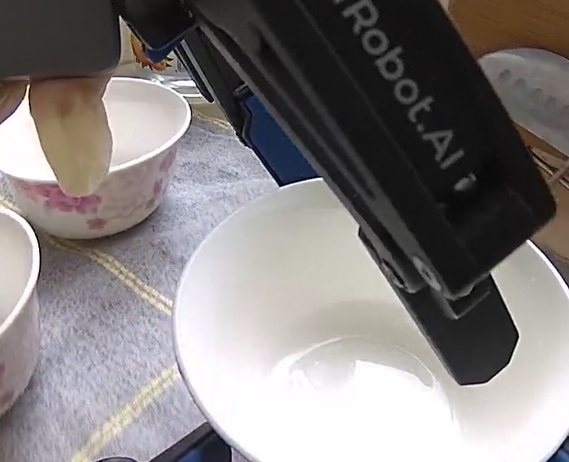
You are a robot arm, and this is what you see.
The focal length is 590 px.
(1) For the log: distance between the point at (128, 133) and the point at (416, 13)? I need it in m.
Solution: 0.307 metres
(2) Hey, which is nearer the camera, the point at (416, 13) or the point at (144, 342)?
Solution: the point at (416, 13)
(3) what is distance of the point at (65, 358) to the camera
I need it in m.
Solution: 0.247 metres
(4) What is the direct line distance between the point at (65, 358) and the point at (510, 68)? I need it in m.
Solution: 0.274 metres
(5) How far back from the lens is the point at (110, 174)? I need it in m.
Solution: 0.270 metres
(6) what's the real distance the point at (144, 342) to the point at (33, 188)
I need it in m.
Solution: 0.092 metres
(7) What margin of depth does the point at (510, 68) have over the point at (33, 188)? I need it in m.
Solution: 0.040 metres
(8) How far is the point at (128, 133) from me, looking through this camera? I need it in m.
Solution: 0.349 metres
